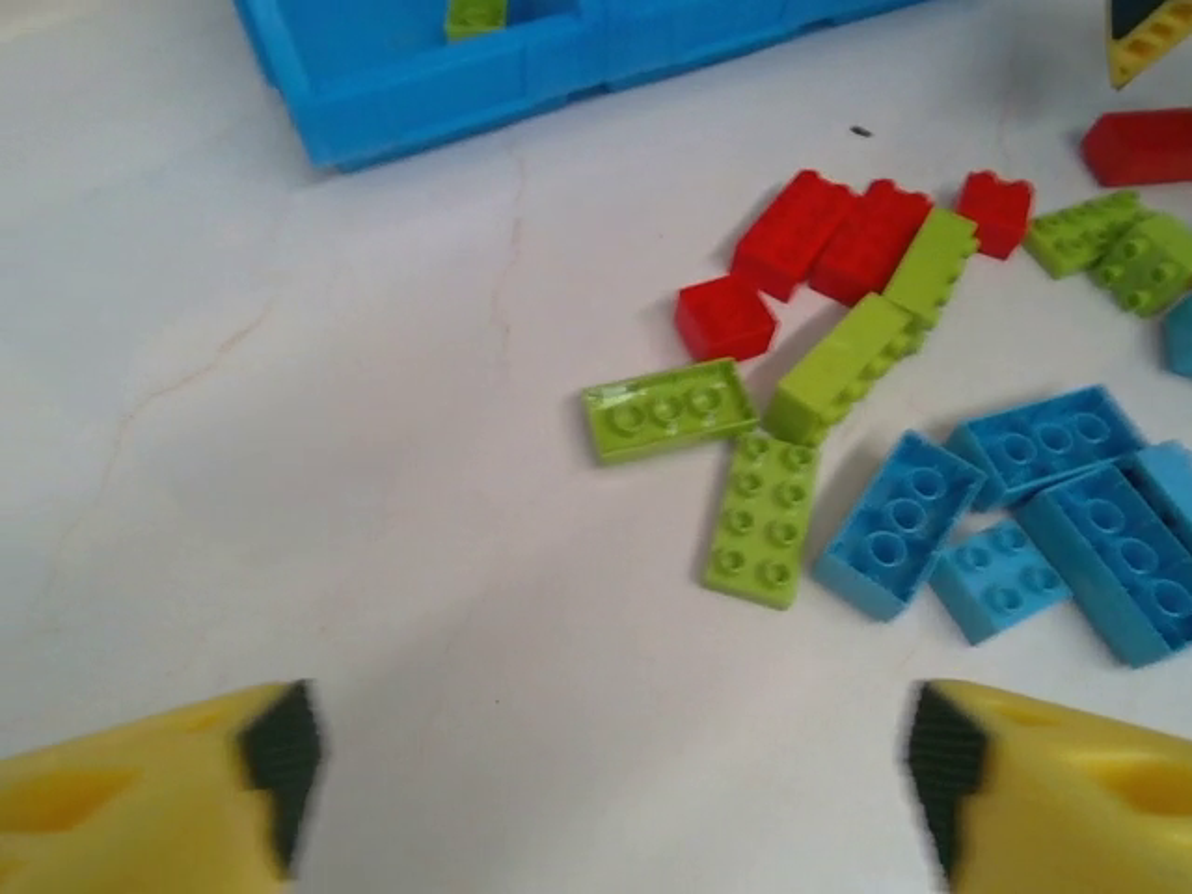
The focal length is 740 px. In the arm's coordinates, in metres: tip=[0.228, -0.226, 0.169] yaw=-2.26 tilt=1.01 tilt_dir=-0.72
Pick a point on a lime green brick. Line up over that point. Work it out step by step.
Lime green brick: pixel (880, 334)
Going straight down, the gripper lands at: (591, 824)
Gap right in the picture ≈ 0.111 m
Gap up in the picture ≈ 0.165 m
Picture right, in the arm's axes = (cos(yaw), sin(yaw)) = (cos(-2.26), sin(-2.26)) = (-0.636, -0.772)
Picture up, in the arm's axes = (-sin(yaw), cos(yaw)) = (0.772, -0.636)
Move = gap right · picture right + gap up · picture up = 0.111 · (-0.636, -0.772) + 0.165 · (0.772, -0.636) = (0.057, -0.191) m
New position = tip + move = (0.228, -0.226) + (0.057, -0.191) = (0.285, -0.417) m
Distance to move = √(0.057² + (-0.191)²) = 0.199 m
Lined up before moving (within 0.02 m)? 0.199 ≥ 0.02, so no
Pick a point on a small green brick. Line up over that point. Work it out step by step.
Small green brick: pixel (1070, 241)
Going straight down, the gripper lands at: (591, 824)
Gap right in the picture ≈ 0.223 m
Gap up in the picture ≈ 0.238 m
Picture right, in the arm's axes = (cos(yaw), sin(yaw)) = (cos(-2.26), sin(-2.26)) = (-0.636, -0.772)
Picture up, in the arm's axes = (-sin(yaw), cos(yaw)) = (0.772, -0.636)
Move = gap right · picture right + gap up · picture up = 0.223 · (-0.636, -0.772) + 0.238 · (0.772, -0.636) = (0.042, -0.324) m
New position = tip + move = (0.228, -0.226) + (0.042, -0.324) = (0.270, -0.550) m
Distance to move = √(0.042² + (-0.324)²) = 0.327 m
Lined up before moving (within 0.02 m)? 0.327 ≥ 0.02, so no
